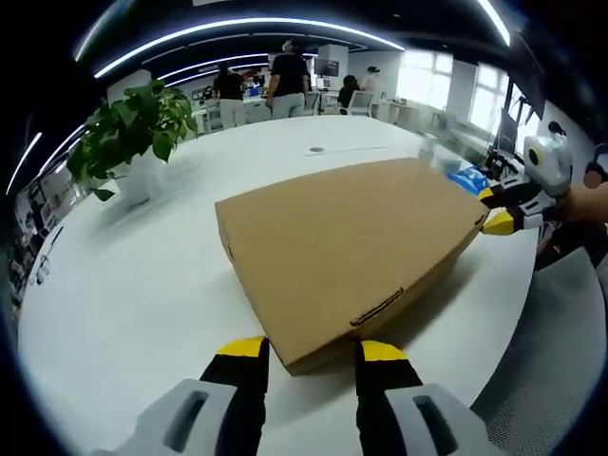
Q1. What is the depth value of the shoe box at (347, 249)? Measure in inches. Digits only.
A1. 5.0

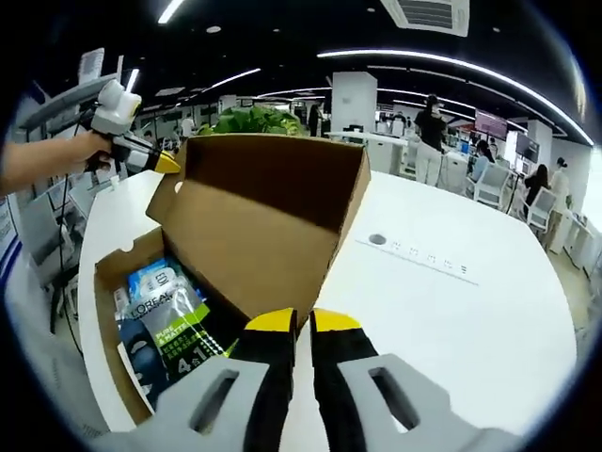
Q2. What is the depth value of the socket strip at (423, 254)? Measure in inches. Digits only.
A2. 14.0

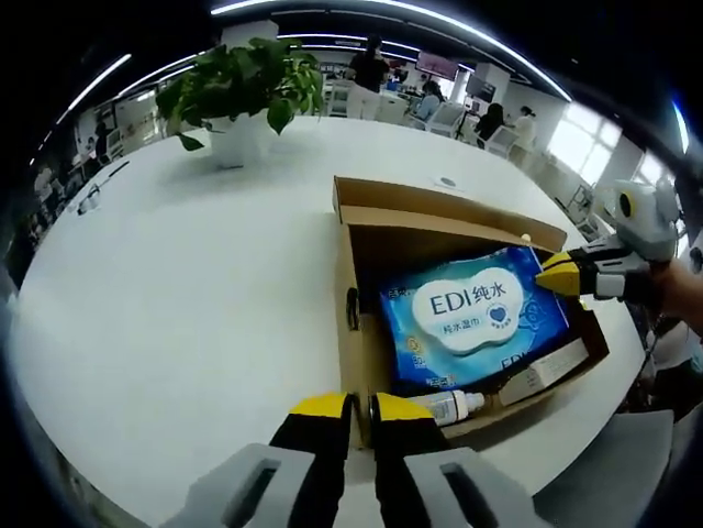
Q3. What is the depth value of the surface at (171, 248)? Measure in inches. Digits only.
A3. 9.5

